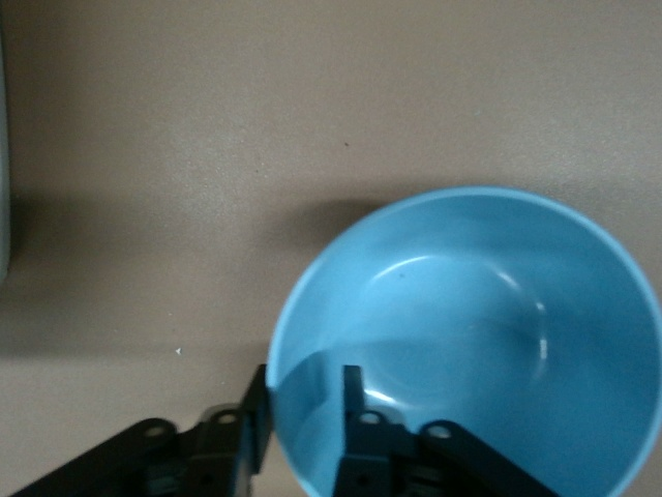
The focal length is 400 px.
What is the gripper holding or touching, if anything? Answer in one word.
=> Bowl
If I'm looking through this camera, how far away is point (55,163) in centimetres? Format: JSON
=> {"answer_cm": 17.5}
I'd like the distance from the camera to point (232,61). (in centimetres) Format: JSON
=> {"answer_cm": 17.1}
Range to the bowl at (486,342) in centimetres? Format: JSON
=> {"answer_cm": 17.6}
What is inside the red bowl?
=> The bowl is blue rather than red, and it looks empty apart from the gripper finger reaching into it.
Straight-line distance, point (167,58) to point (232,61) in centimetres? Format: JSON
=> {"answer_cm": 2.8}
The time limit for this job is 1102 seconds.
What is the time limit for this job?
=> The time limit is 1102 seconds.
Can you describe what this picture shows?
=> A black two-fingered gripper is at the rim of an empty blue bowl on a plain beige-grey surface, with the edge of a pale object at the far left.
